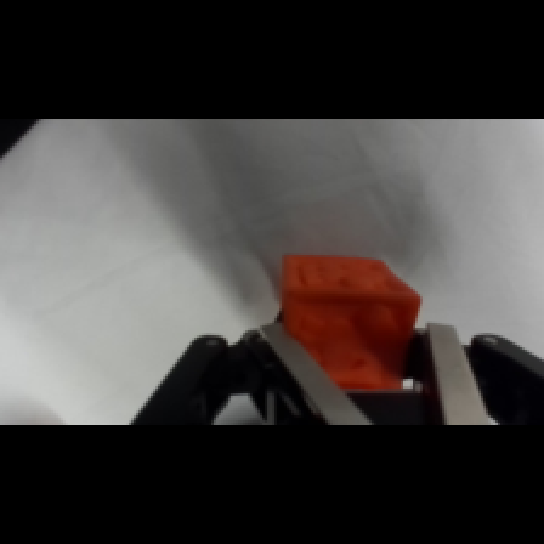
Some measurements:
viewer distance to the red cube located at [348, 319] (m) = 0.11
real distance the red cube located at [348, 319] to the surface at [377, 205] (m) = 0.09
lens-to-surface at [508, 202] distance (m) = 0.17
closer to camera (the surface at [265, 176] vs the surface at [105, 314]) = surface at [265, 176]
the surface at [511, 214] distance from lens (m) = 0.17
